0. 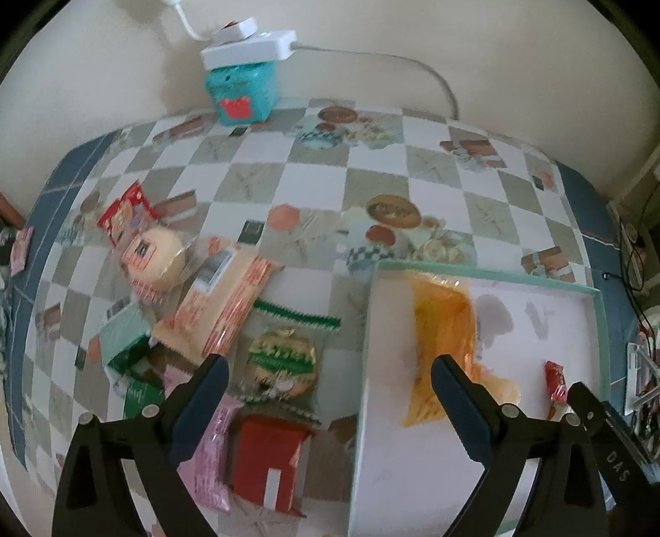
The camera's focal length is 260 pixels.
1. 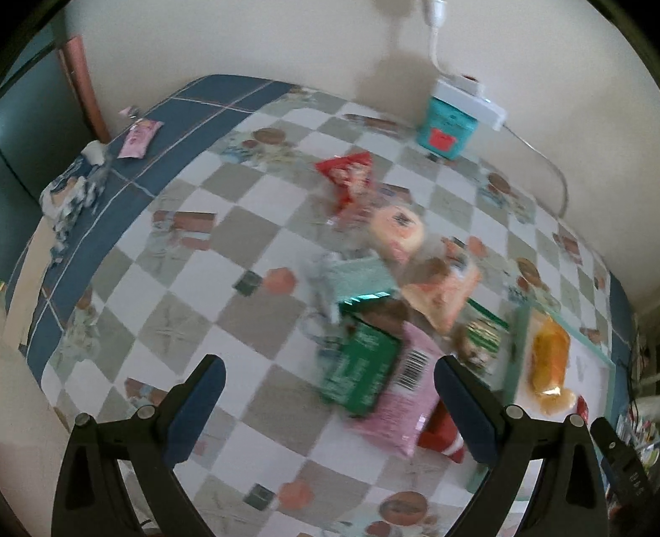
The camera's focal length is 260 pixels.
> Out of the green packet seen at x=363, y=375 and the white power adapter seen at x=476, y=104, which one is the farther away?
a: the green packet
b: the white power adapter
b
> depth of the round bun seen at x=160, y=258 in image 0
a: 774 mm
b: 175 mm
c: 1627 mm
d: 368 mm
b
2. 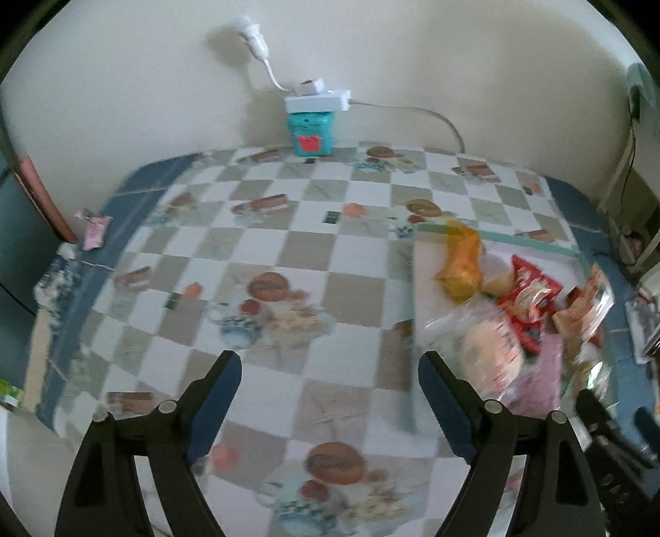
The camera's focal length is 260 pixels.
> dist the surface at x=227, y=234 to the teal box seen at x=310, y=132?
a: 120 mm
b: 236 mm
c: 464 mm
b
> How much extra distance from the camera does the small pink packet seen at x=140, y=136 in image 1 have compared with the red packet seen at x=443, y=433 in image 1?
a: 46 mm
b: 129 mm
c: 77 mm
b
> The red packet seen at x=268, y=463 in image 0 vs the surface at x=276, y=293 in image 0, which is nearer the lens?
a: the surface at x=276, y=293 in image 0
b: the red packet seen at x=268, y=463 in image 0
b
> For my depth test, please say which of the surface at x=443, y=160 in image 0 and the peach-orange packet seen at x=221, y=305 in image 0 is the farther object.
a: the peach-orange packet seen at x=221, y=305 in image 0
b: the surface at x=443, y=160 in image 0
b
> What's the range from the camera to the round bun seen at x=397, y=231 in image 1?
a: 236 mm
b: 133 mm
a
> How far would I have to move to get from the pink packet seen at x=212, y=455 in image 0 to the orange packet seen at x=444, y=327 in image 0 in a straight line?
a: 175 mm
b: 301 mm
a
